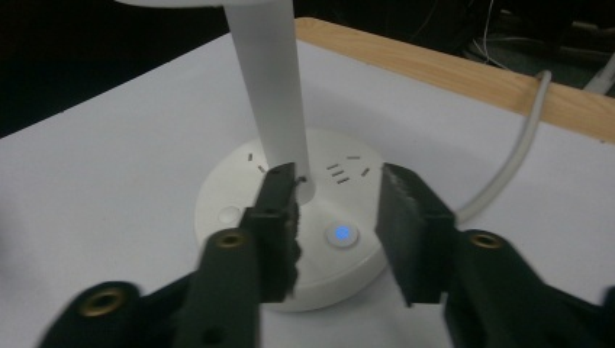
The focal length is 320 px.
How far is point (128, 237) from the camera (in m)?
0.206
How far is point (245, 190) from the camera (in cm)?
18.3
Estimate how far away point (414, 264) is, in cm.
7.6
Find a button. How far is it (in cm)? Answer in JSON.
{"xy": [343, 232], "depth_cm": 15.5}
